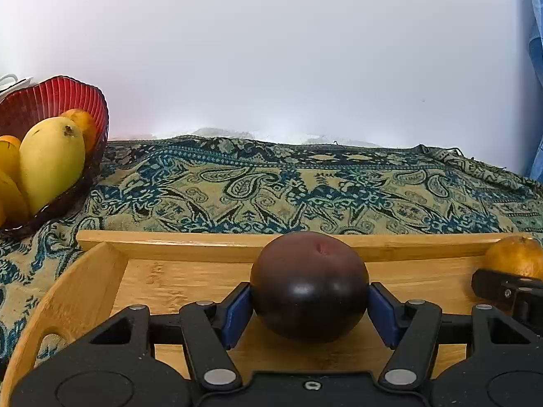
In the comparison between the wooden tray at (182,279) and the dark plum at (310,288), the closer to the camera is the dark plum.
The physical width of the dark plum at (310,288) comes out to 55 millimetres.
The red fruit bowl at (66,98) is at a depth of 273 millimetres.
